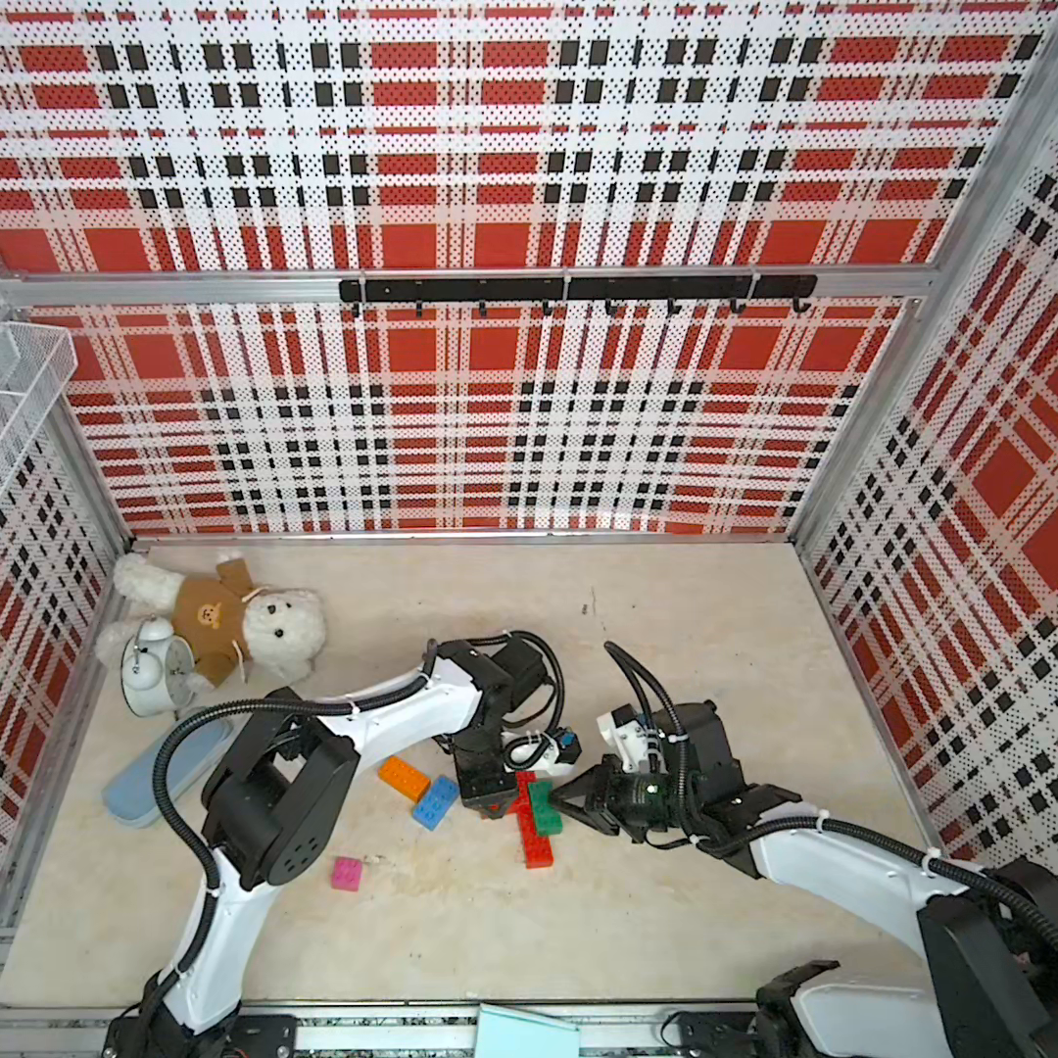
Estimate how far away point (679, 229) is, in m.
0.88
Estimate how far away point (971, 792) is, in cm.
89.4
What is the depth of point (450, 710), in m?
0.65
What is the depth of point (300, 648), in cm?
103.5
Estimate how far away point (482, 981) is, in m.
0.80
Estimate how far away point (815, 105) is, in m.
0.78
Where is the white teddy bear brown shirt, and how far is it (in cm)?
(234, 626), 102.1 cm
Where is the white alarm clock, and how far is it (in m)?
(158, 674), 0.931 m
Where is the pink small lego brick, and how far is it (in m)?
(348, 874), 0.858 m
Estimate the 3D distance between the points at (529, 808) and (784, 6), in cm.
89.7
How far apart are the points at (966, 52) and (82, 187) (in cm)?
96.8
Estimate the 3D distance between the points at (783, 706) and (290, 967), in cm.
74.1
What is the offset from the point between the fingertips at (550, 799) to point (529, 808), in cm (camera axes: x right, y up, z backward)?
-2.0, -2.1, -3.7
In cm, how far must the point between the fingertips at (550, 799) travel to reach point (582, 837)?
8.9
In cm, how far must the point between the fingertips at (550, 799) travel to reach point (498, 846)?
9.7
